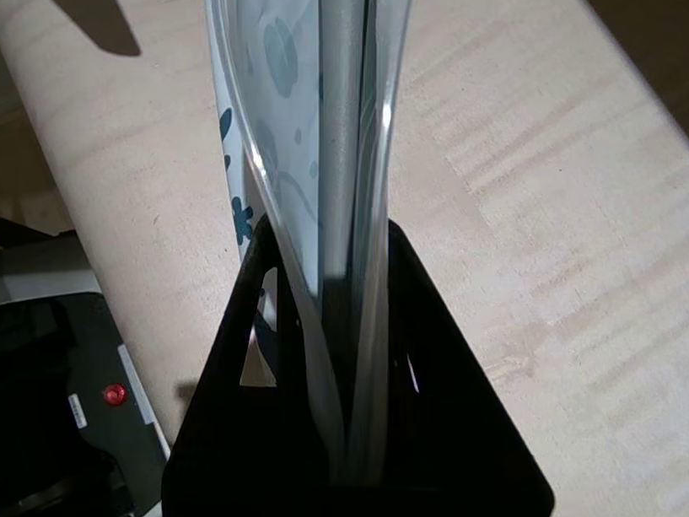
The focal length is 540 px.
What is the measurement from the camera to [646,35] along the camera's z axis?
0.709 feet

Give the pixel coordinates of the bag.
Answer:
(278, 90)

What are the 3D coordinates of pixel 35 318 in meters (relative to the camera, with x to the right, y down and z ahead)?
(-0.423, 0.083, 0.701)

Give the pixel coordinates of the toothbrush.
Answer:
[342,148]

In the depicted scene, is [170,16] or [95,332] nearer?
[170,16]

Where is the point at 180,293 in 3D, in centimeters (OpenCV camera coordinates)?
(-5.5, 1.2, 17.8)

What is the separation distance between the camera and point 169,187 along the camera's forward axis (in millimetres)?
185

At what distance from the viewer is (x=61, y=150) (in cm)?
19.4

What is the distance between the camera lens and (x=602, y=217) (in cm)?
19.8

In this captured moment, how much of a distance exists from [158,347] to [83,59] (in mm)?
112

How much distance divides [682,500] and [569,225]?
0.090 metres

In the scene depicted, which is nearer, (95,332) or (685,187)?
(685,187)

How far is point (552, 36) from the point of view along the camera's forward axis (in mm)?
212

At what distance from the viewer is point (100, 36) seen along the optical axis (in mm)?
195

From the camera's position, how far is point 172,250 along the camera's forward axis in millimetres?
180

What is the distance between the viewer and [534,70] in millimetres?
208

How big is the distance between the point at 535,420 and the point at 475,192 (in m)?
0.077

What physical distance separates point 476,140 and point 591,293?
2.54 inches

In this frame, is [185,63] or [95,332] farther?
[95,332]
